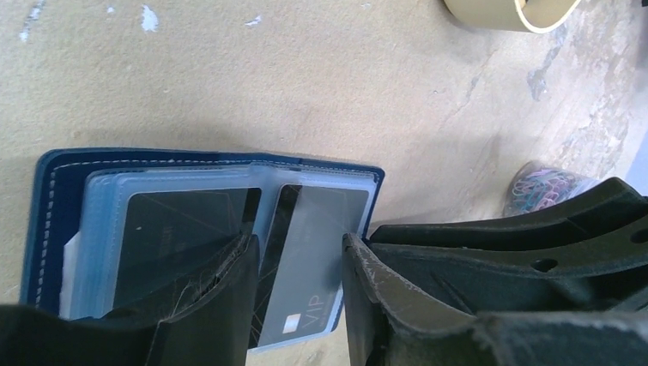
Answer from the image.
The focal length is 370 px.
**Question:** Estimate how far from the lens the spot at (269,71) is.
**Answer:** around 14.6 cm

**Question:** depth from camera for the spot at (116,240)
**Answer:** around 11.9 cm

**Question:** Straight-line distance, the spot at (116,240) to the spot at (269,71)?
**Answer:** around 8.3 cm

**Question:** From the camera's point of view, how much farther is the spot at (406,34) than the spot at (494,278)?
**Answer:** around 2.5 cm

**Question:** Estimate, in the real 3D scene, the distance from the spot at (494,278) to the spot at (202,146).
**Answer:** around 13.2 cm

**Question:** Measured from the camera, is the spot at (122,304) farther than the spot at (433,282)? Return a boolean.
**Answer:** false

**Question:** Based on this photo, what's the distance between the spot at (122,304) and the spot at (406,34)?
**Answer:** around 17.0 cm

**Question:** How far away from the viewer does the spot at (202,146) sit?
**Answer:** around 14.1 cm

